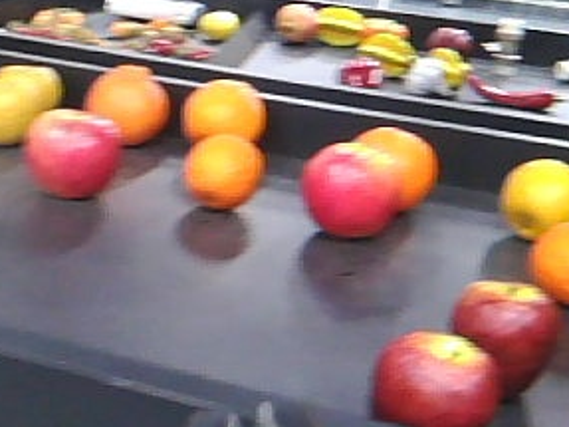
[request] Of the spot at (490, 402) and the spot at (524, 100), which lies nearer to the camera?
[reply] The spot at (490, 402).
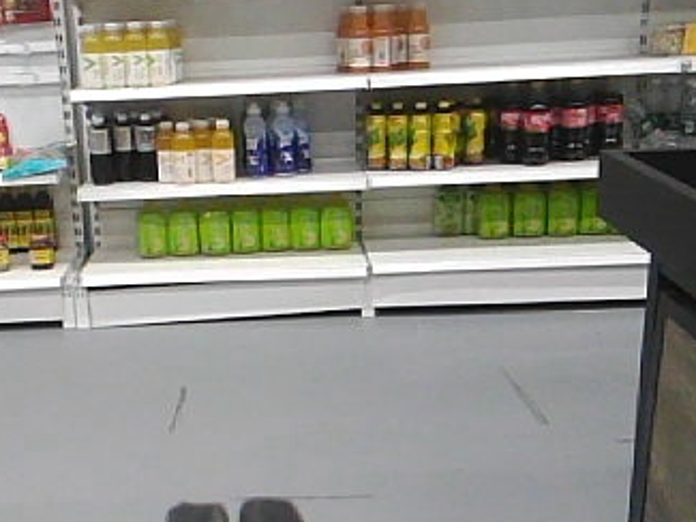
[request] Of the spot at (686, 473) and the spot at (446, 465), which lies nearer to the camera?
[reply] The spot at (686, 473).
